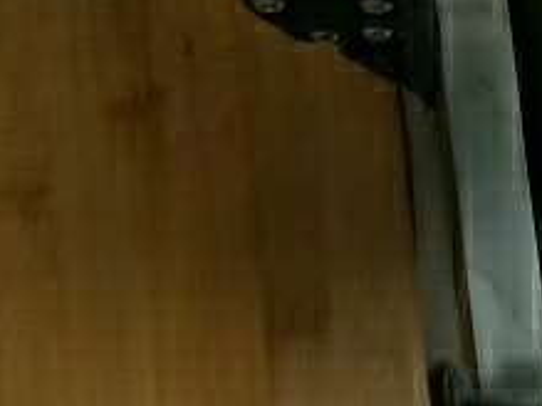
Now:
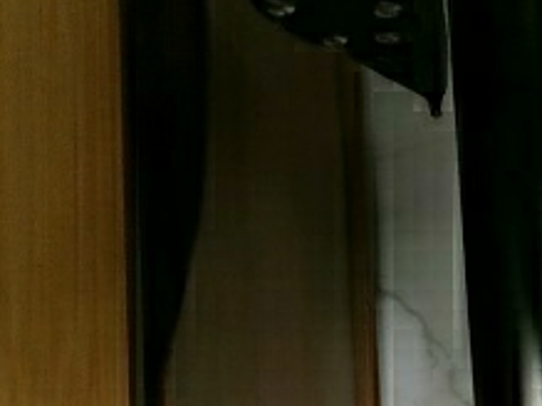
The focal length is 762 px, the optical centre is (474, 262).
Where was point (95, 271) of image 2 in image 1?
[396, 251]
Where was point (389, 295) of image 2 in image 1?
[471, 264]
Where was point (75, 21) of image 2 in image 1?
[378, 145]
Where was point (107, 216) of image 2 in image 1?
[400, 228]
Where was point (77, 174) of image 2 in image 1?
[385, 211]
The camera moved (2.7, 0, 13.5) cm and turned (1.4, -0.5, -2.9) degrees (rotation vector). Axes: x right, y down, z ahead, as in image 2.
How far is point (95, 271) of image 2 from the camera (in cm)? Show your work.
Same point in image 1: (396, 251)
Lens distortion: small
With the camera's turn undone = (396, 251) rotated by (-1.4, 0.5, 2.9) degrees = (403, 266)
Disparity in x = 403 − 95 = 308 px
Pixels from centre = 403 − 474 = -71 px
Depth = (focal length × move right − pixels from centre × move ahead) ÷ disparity = (762 × 2.7 − (-71) × 13.5) ÷ 308 = (2057.4 − (-958.5)) ÷ 308 = 3015.9 ÷ 308 = 9.8 cm
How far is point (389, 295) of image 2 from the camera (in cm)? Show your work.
Same point in image 1: (471, 264)
Lens distortion: small
With the camera's turn undone = (471, 264) rotated by (-1.4, 0.5, 2.9) degrees = (477, 283)
Disparity in x = 477 − 389 = 88 px
Pixels from centre = 477 − 474 = 3 px
Depth = (focal length × move right − pixels from centre × move ahead) ÷ disparity = (762 × 2.7 − 3 × 13.5) ÷ 88 = (2057.4 − 40.5) ÷ 88 = 2016.9 ÷ 88 = 22.9 cm
